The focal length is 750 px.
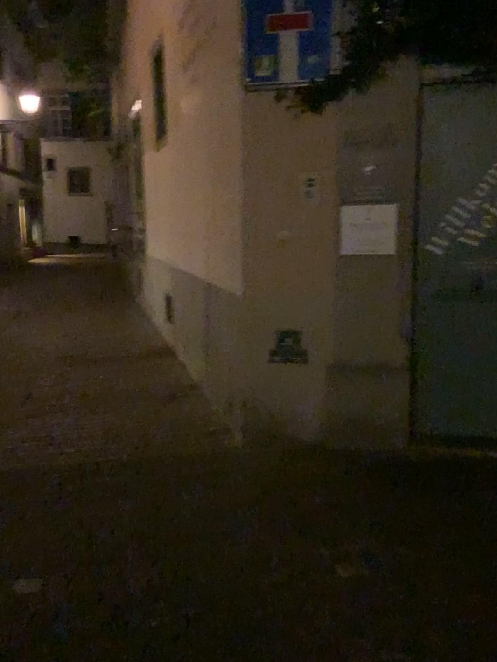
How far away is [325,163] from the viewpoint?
438 cm

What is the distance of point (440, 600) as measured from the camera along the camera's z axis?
8.85 feet

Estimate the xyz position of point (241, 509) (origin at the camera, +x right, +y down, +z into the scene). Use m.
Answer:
(-0.04, 0.85, 3.56)

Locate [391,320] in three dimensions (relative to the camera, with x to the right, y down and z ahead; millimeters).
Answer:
(806, -58, 4226)

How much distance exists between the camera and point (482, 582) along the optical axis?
2.81 m

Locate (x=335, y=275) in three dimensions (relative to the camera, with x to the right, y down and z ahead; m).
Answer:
(0.50, -0.32, 4.32)

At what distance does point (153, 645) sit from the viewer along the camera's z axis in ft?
8.11

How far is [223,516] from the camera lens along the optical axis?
3484mm

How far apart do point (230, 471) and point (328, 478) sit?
54 centimetres

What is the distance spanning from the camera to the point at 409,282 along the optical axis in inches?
165

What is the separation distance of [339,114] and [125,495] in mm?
2372

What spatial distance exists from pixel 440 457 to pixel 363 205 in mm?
1460

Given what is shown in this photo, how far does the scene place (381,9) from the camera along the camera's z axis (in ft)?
12.8

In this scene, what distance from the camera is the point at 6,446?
15.1 ft

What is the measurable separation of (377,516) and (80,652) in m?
1.53

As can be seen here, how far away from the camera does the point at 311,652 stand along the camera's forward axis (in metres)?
2.41
